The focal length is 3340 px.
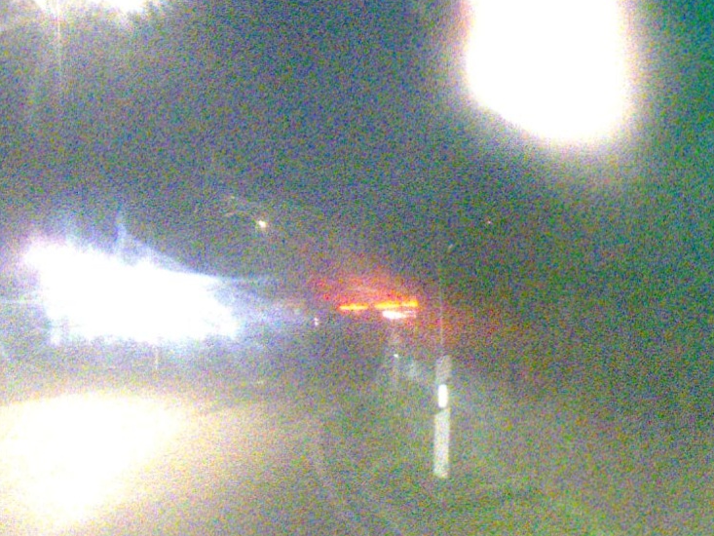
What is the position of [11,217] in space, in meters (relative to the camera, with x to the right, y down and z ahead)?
(-7.14, -1.03, 68.65)

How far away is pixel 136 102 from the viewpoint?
6884 centimetres

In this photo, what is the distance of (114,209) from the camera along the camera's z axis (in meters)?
68.9

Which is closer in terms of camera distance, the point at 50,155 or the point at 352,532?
the point at 352,532

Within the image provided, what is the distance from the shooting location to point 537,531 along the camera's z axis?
67.1 feet

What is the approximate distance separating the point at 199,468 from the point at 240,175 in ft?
19.9

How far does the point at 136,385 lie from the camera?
68885mm

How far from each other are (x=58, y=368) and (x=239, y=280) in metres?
4.15

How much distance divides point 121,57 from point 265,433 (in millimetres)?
8259

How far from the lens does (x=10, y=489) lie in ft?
225

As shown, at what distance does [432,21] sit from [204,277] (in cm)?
4632

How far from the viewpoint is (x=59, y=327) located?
68.8 m

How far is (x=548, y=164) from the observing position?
22.9 m

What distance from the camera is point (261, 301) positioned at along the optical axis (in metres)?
69.1

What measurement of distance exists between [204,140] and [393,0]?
152 ft

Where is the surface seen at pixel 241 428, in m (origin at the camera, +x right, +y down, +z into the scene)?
(-2.41, 3.29, 69.18)

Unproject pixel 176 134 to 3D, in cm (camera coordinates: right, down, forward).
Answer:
(-371, -274, 6892)

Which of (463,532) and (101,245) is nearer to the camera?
(463,532)

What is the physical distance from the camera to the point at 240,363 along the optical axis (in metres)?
69.0

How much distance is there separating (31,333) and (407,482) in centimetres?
4095

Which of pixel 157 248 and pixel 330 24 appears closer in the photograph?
pixel 330 24
